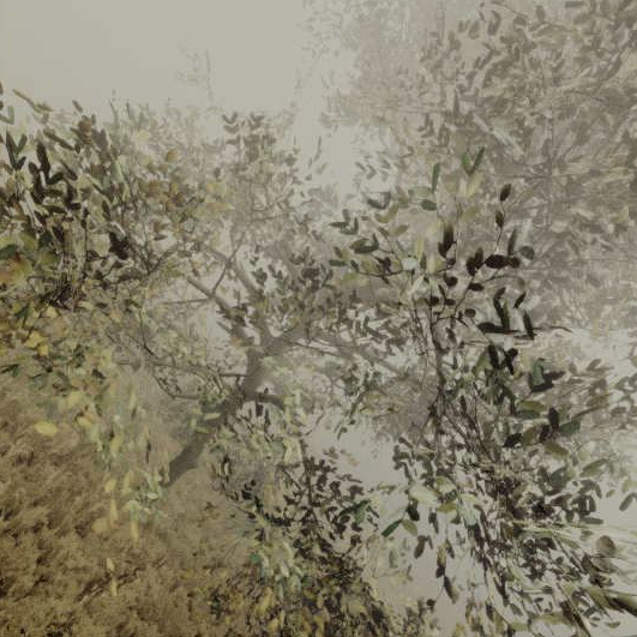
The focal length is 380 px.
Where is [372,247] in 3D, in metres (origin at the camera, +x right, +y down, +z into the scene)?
(0.56, -0.72, 3.86)

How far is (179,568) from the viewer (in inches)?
342

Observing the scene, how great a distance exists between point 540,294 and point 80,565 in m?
9.38

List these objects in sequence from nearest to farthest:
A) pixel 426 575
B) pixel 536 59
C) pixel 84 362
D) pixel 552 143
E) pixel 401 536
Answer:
pixel 536 59 → pixel 552 143 → pixel 84 362 → pixel 426 575 → pixel 401 536

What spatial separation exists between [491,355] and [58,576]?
7199mm

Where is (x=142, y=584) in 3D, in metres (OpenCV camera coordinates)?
(-3.18, 4.84, 7.21)

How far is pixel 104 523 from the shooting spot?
389 centimetres

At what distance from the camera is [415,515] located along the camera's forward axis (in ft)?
7.82

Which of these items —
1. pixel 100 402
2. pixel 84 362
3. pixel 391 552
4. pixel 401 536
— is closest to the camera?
pixel 84 362

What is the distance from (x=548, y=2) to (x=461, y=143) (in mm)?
5018

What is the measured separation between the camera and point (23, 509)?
6547 millimetres

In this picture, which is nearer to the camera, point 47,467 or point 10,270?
point 10,270

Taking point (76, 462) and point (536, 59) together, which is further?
point (76, 462)

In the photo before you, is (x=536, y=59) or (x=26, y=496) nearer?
(x=536, y=59)

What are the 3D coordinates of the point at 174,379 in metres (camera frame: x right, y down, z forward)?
(-2.87, 1.23, 7.95)

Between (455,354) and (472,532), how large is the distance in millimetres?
4101

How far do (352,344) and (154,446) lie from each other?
7122 mm

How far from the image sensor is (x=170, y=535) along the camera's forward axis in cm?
938

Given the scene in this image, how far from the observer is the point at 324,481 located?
21.3 feet

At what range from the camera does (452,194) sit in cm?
726

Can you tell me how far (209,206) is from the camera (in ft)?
15.5

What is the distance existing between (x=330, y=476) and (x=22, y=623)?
110 ft
